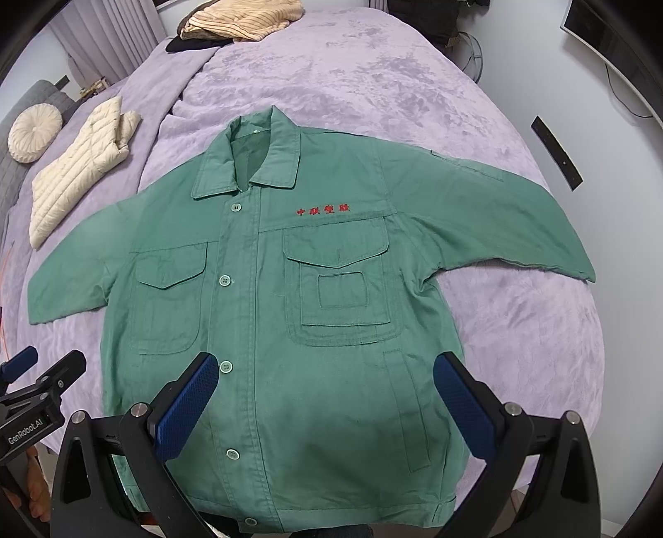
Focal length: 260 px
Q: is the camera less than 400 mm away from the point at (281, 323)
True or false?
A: true
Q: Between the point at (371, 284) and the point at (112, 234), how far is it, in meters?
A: Just about 0.462 m.
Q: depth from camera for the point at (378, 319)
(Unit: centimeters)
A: It's roughly 28.6 cm from the lens.
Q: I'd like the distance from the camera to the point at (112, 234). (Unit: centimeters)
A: I'd estimate 34.4 cm.
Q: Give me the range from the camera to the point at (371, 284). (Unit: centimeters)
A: I'd estimate 30.3 cm.
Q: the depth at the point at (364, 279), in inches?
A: Estimated at 12.1 in.
